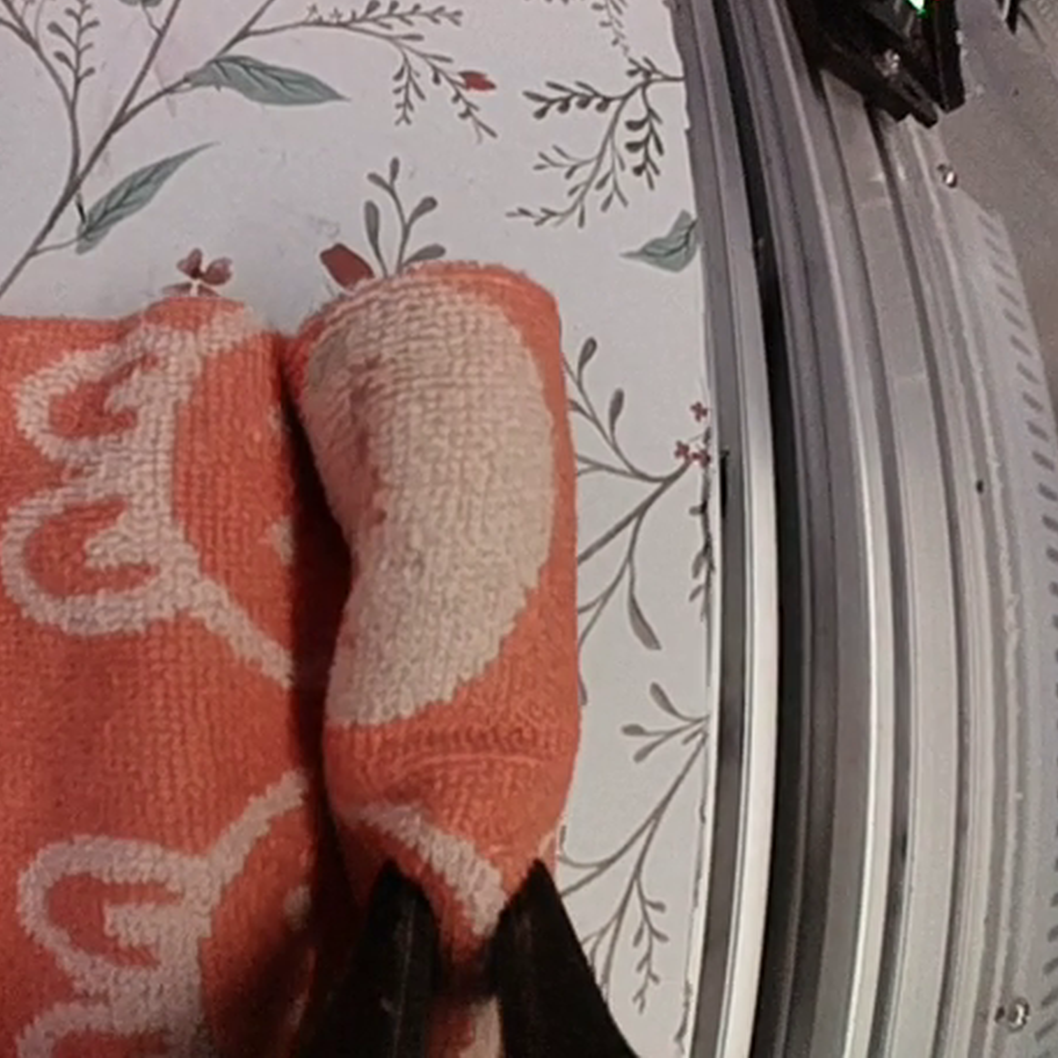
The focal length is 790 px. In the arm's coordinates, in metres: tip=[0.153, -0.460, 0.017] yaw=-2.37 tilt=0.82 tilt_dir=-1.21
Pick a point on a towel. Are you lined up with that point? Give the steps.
Towel: pixel (145, 627)
Going straight down, the gripper lands at: (420, 870)
Error right in the picture ~ -0.041 m
Error up in the picture ~ 0.031 m
Picture right, in the arm's axes = (cos(yaw), sin(yaw)) = (cos(-2.37), sin(-2.37)) = (-0.717, -0.697)
Picture up, in the arm's axes = (-sin(yaw), cos(yaw)) = (0.697, -0.717)
Move = error right * picture right + error up * picture up = -0.041 * (-0.717, -0.697) + 0.031 * (0.697, -0.717) = (0.051, 0.006) m
New position = tip + move = (0.153, -0.460) + (0.051, 0.006) = (0.204, -0.454) m
Length of the move = sqrt(0.051**2 + 0.006**2) = 0.051 m
Lined up (within 0.02 m)? 0.051 >= 0.02, so no
